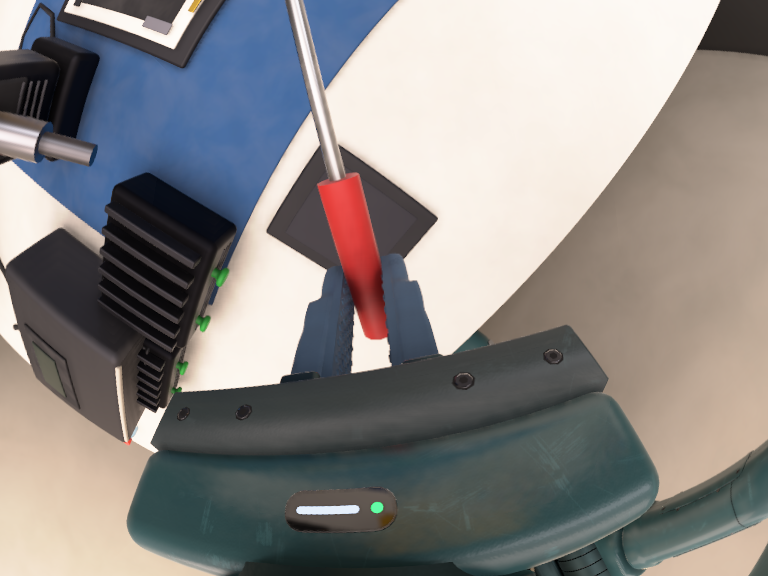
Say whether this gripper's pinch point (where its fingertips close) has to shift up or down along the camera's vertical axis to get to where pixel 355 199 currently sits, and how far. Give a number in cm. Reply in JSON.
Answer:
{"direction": "up", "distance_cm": 3.0}

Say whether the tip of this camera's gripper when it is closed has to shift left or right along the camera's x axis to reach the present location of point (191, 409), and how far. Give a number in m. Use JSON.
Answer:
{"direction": "left", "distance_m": 0.043}

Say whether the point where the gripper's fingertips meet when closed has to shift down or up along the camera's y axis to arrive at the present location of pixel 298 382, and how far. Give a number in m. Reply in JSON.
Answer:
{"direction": "down", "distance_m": 0.028}

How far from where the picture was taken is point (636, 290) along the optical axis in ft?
2.22

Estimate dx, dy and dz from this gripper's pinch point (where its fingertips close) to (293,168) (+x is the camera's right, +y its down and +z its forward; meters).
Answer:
(-0.074, -0.103, 0.098)

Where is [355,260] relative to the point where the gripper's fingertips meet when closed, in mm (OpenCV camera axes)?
(-4, -6, -25)

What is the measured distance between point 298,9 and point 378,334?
5.97 inches

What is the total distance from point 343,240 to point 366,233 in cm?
1.0

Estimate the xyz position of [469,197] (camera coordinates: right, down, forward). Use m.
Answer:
(0.082, -0.087, 0.273)

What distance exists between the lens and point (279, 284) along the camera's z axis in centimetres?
31.2

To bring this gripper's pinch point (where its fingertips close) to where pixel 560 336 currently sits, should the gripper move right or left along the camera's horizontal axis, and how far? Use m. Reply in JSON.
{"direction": "right", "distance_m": 0.049}

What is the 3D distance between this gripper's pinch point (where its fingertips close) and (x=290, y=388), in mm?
92

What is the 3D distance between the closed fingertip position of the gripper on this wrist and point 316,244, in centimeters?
14.7

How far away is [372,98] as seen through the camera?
0.729 feet

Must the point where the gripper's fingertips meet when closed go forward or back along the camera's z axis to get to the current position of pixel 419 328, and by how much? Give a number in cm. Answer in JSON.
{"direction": "back", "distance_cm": 5.8}

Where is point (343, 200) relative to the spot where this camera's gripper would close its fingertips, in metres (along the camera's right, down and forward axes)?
(-0.007, -0.029, -0.038)

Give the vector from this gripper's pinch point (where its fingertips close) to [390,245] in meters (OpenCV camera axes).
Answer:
(0.015, -0.035, 0.136)

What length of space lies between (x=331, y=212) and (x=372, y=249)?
24mm

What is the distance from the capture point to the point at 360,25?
0.18 meters

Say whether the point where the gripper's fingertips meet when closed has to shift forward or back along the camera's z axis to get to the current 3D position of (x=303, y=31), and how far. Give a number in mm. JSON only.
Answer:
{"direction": "back", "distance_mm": 70}
